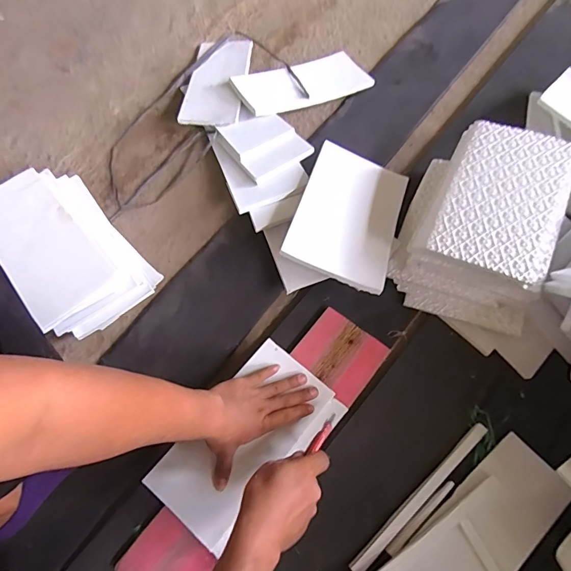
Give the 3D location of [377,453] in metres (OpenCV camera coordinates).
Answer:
(0.141, 0.257, 0.619)

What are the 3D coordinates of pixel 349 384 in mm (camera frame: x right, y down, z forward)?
(103, 158, 645)

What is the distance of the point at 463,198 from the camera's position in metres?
0.61

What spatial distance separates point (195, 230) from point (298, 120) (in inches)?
13.31

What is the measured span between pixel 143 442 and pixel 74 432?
0.286ft

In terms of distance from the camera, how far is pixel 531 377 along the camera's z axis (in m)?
0.64

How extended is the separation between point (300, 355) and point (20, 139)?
74.2cm

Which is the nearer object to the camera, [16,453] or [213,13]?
[16,453]

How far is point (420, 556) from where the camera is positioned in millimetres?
546

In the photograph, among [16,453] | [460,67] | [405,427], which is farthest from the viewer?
[460,67]

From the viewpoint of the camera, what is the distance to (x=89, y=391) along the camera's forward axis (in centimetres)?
33.2

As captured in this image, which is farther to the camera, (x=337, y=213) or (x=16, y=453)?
(x=337, y=213)

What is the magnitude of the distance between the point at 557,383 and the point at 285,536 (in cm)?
47.1

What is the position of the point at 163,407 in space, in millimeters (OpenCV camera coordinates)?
(-122, 123, 407)

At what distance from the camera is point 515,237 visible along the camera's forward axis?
564 millimetres

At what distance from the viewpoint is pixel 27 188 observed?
67.9 centimetres

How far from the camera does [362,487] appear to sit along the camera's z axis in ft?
1.98

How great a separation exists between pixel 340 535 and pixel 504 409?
1.051ft

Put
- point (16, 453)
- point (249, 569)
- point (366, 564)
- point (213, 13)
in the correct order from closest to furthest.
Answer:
point (16, 453), point (249, 569), point (366, 564), point (213, 13)

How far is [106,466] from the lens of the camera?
0.60m

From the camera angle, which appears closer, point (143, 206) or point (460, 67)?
point (143, 206)

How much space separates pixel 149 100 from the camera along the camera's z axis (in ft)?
2.87

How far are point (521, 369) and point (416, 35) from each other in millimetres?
752
